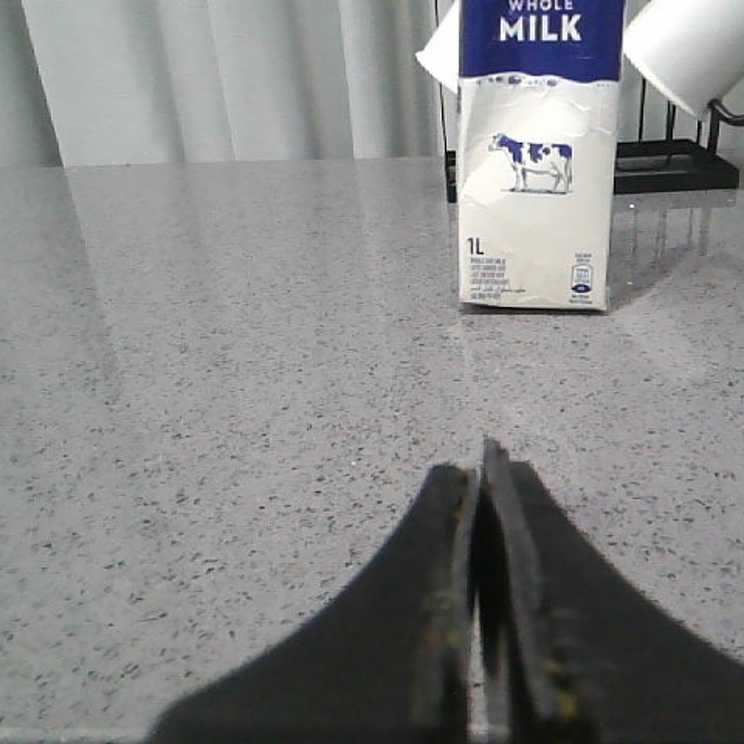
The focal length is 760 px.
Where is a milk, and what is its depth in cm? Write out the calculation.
Location: (540, 70)
Edges: (459, 151), (614, 155)
Apparent span = sqrt((614 - 459)^2 + (155 - 151)^2) = 155 px
Physical span ≈ 7.0 cm
Depth = focal length * physical span / apparent span = 760 * 7.0 / 155 = 34.3 cm
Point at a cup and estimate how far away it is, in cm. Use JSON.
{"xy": [690, 47], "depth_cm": 51.9}
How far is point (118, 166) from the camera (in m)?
0.75
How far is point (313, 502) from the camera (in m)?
0.25
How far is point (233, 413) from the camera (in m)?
0.31
